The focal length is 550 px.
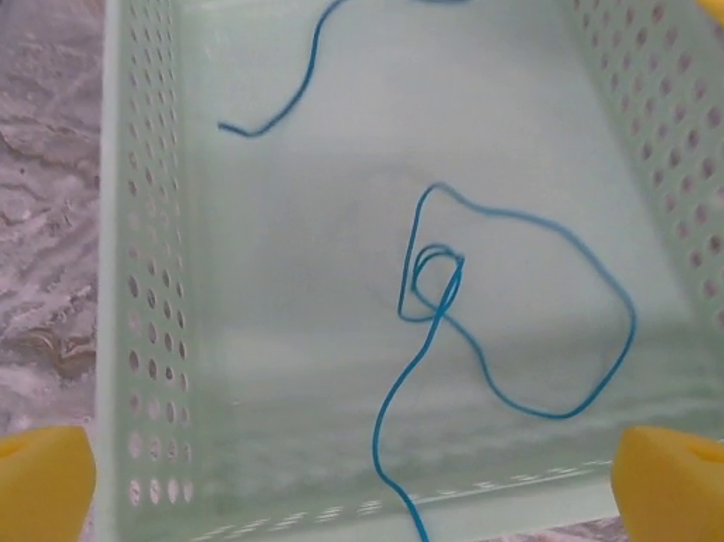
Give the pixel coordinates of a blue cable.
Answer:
(378, 431)

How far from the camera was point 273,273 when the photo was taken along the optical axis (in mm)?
280

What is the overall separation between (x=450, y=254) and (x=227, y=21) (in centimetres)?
20.8

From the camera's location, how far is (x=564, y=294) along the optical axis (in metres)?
0.27

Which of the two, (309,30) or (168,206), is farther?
(309,30)

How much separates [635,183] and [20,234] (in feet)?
1.09

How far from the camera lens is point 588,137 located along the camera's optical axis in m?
0.30

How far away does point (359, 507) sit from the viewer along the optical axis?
210 mm

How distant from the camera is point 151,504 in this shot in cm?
19.0

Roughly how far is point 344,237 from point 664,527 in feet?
0.71

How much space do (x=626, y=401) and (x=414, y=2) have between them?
0.847 feet

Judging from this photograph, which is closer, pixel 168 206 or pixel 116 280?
pixel 116 280

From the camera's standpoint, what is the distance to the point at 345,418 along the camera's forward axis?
253 millimetres

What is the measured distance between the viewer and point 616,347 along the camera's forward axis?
25.9 centimetres

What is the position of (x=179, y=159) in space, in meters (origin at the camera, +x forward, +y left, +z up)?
(0.295, 0.099, 0.060)

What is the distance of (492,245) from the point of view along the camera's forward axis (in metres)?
0.28

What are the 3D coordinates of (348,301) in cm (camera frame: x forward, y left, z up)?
(27.2, 0.7, -1.5)

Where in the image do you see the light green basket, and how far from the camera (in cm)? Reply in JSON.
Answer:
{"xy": [154, 334], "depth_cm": 22.4}
